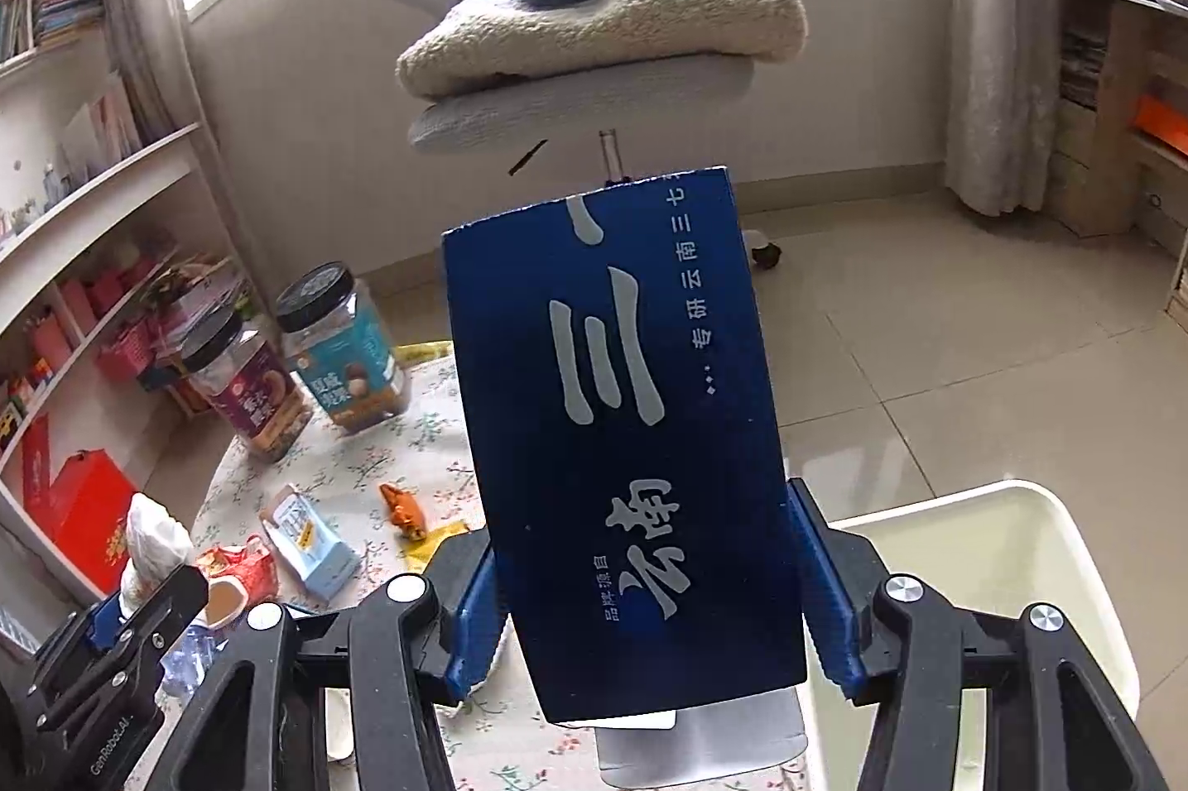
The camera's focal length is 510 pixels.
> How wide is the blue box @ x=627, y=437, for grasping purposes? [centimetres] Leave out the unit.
5.6
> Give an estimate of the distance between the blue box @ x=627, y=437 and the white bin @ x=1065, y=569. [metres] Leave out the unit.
0.369
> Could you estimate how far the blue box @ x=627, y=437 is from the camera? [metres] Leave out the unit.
0.089
